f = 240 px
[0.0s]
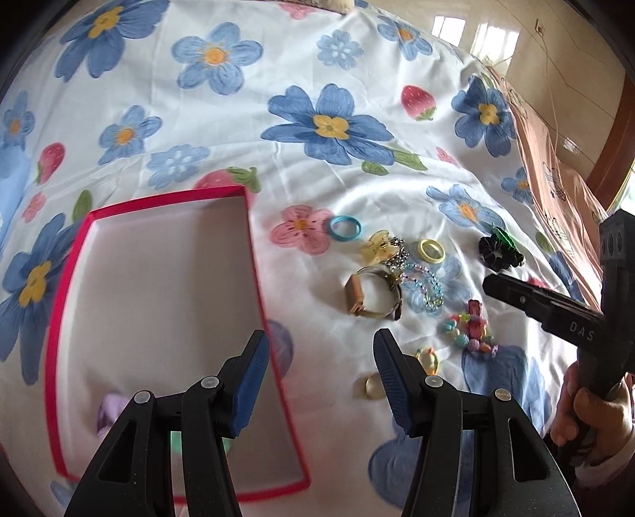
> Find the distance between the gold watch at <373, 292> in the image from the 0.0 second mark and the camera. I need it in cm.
around 25.8 centimeters
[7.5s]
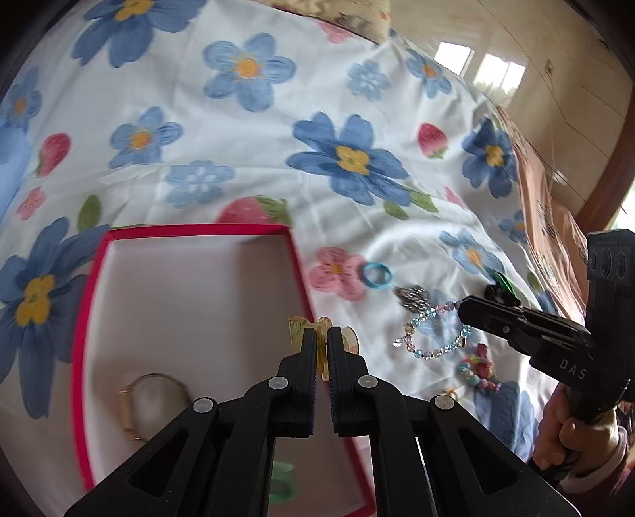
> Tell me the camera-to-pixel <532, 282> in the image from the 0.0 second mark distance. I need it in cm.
around 30.8 centimeters
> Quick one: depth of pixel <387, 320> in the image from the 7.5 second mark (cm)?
around 28.8 centimeters
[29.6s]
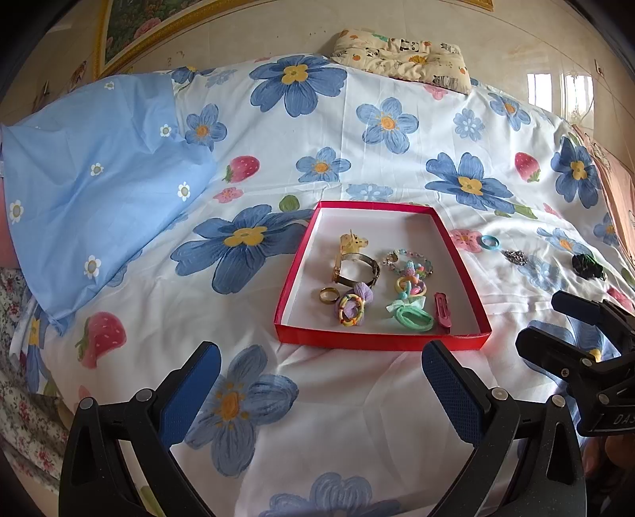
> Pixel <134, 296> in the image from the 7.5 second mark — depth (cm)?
around 19.7 centimeters
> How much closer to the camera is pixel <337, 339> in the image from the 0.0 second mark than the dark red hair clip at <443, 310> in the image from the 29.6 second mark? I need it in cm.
4.0 centimeters
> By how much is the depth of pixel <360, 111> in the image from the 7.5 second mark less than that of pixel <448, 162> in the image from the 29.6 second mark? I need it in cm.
12.4 centimeters
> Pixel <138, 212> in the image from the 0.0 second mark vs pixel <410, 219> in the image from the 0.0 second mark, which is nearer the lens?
pixel <138, 212> in the image from the 0.0 second mark
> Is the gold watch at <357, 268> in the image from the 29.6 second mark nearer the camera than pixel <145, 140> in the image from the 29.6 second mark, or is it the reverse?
the gold watch at <357, 268> in the image from the 29.6 second mark
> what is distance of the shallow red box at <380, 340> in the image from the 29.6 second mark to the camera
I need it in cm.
around 22.9 centimeters
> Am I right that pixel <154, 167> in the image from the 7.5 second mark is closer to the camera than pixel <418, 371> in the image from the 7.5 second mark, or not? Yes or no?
no
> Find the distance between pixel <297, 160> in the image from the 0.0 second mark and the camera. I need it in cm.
around 39.5 centimeters
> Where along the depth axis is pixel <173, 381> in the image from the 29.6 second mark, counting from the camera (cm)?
around 6.9 centimeters
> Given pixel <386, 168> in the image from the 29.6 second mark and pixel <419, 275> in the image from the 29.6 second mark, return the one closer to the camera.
pixel <419, 275> in the image from the 29.6 second mark
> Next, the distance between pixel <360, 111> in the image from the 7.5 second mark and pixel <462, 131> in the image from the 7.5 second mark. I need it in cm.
around 37.1 centimeters
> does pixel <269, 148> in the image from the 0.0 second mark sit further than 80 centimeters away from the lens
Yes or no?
no
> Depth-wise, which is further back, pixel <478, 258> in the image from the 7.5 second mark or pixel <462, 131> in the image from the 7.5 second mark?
pixel <462, 131> in the image from the 7.5 second mark
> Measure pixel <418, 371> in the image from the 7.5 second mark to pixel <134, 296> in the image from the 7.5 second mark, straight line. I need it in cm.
around 31.5 centimeters
